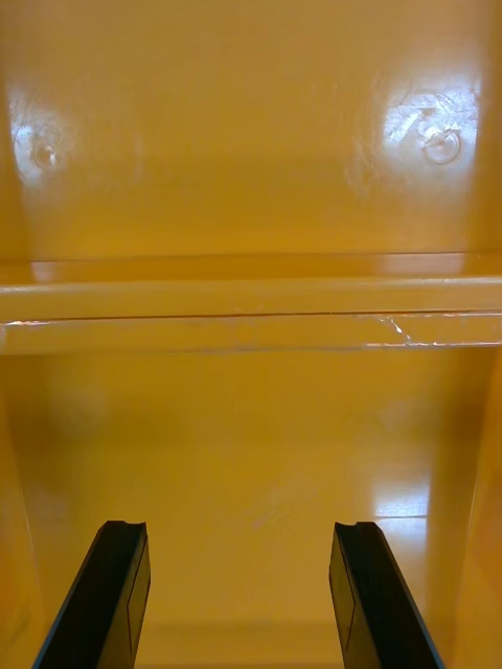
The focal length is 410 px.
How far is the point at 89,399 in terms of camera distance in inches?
10.03

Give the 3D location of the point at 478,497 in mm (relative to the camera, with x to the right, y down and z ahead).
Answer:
(156, 108, 270)

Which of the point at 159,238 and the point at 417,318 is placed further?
the point at 159,238

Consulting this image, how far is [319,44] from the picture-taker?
0.204 metres

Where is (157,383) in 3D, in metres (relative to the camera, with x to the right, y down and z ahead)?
(-0.052, 0.030, 0.252)

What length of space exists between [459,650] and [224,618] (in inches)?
6.88

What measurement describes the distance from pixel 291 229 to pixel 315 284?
67mm

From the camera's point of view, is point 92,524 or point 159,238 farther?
point 92,524

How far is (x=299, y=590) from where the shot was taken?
294 mm

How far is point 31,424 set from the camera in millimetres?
259

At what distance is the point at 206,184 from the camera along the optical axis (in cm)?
22.2

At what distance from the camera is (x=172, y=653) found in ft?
1.015

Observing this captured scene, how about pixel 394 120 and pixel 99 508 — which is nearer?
pixel 394 120

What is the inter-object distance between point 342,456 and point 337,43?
233mm

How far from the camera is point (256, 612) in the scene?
299 mm

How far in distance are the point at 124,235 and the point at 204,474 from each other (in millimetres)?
156

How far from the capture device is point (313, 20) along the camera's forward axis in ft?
0.660

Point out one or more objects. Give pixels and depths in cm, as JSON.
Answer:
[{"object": "bin floor", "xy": [252, 459], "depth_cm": 26.6}]
